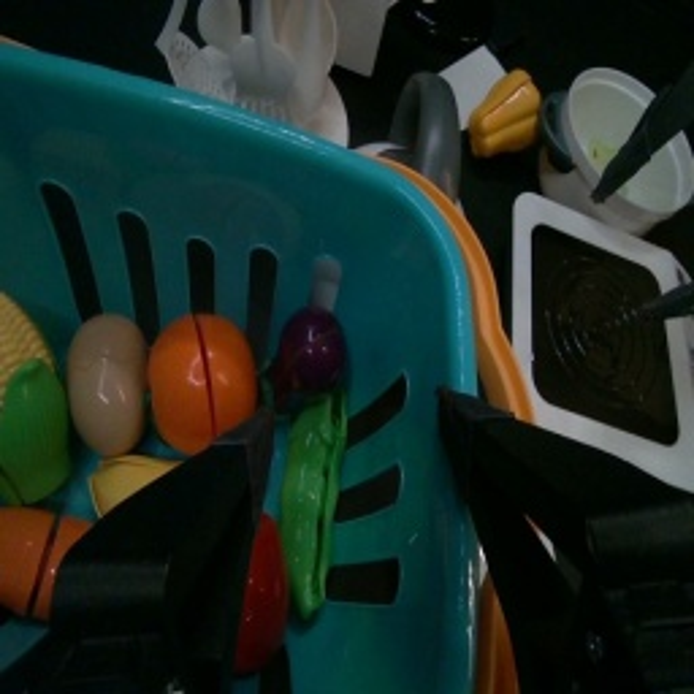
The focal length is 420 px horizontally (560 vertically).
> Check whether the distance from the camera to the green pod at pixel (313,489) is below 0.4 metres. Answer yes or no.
yes
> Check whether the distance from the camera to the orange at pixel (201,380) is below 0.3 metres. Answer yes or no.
yes
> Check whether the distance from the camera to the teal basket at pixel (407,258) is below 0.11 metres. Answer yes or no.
no
